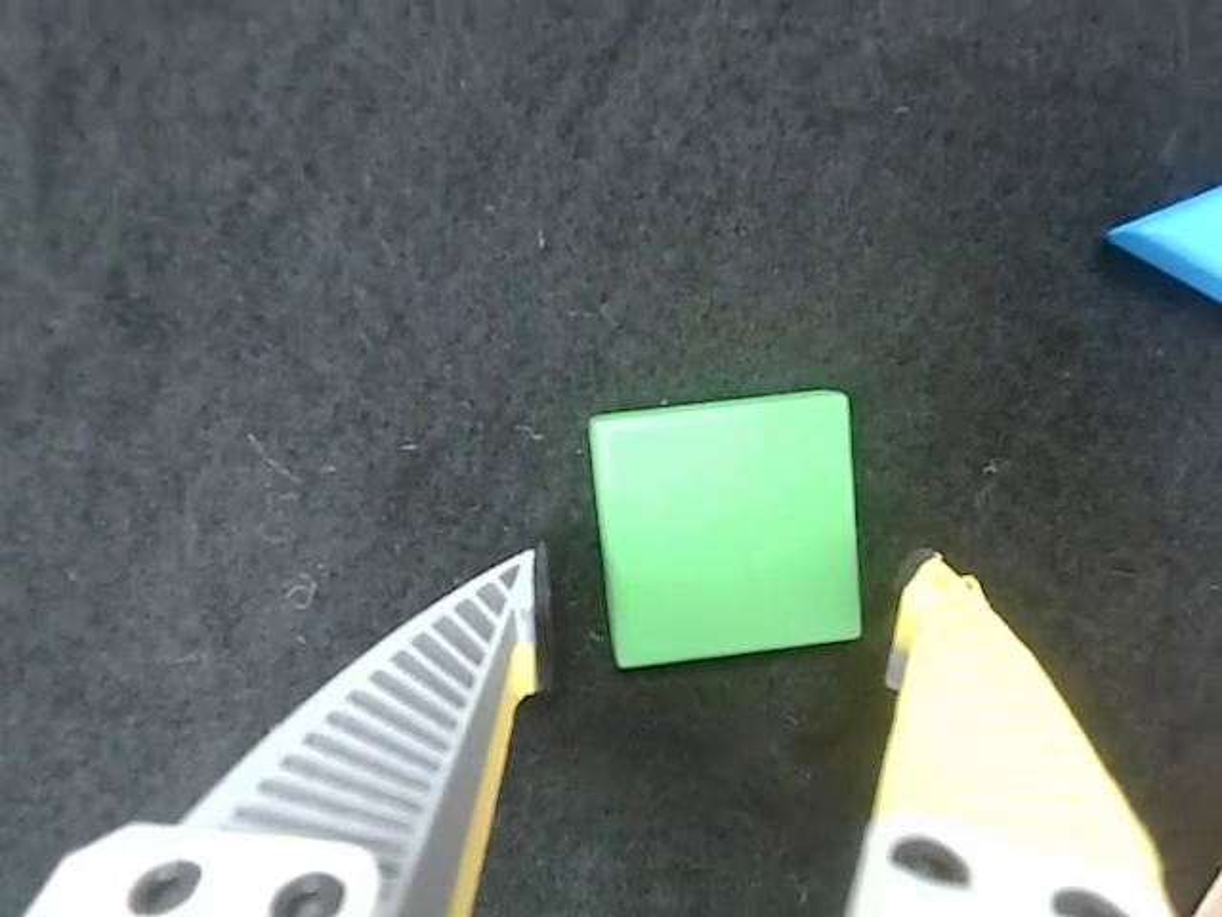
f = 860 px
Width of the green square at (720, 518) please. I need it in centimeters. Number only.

3.8

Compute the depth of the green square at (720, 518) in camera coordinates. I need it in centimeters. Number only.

12.6

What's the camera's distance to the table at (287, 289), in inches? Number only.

5.1

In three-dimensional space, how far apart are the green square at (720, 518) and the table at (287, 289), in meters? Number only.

0.073

